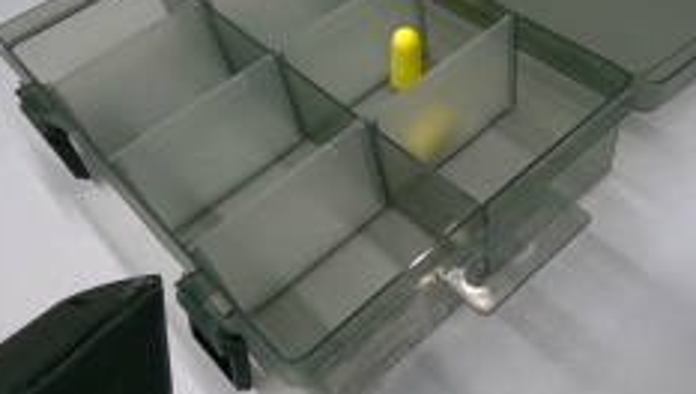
- Please tell me the depth of pixel column 392, row 168 as seen from the camera. [centimetres] Write numbers in words.
- twenty centimetres
- is pixel column 464, row 282 behind pixel column 467, row 311 depth-wise
- no
- Checking: how far is pixel column 583, row 16 from my camera right now, in centimetres? Write numbers in words.
- twenty-six centimetres
- Does the gap between the lens and pixel column 177, row 198 exceed 11 centimetres?
- yes
- What depth would a depth sensor at the camera report for pixel column 485, row 365, in centimetres? Write numbers in words.
- eighteen centimetres
- Calculate the distance from pixel column 141, row 374 to pixel column 485, row 365. [centimetres] Write numbers in words.
- thirteen centimetres
- Judge whether pixel column 141, row 374 lies more than 10 centimetres away from the camera.
- no
